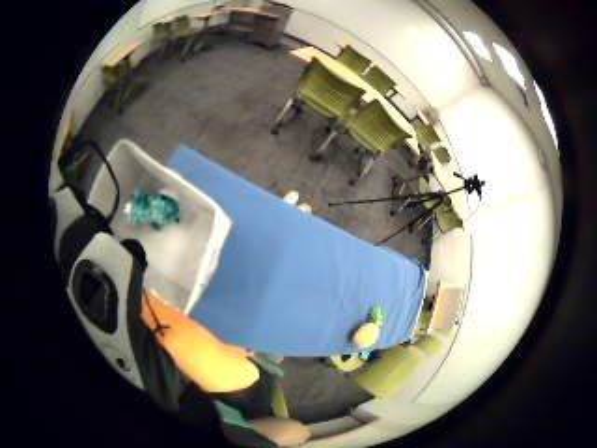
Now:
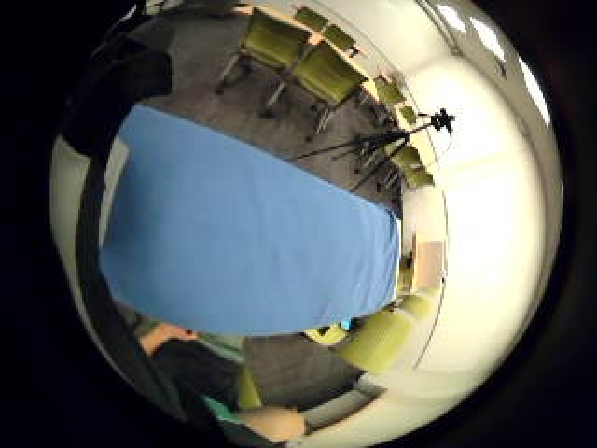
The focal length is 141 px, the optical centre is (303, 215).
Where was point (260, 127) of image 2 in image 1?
[310, 171]
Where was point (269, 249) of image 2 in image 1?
[339, 302]
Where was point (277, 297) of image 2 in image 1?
[336, 332]
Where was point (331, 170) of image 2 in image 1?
[369, 213]
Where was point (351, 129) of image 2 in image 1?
[389, 171]
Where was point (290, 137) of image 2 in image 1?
[335, 181]
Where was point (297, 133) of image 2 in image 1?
[342, 177]
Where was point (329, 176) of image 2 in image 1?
[368, 219]
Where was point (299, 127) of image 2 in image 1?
[344, 171]
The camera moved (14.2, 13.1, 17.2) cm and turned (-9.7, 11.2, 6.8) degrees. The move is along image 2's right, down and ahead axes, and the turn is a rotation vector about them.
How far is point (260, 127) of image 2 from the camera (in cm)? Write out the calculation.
Match in image 1: (310, 171)
Lens distortion: too large to triangulate
Depth ≈ 114.0 cm
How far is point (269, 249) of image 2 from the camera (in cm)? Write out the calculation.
Match in image 1: (339, 302)
Lens distortion: too large to triangulate
Depth ≈ 31.5 cm
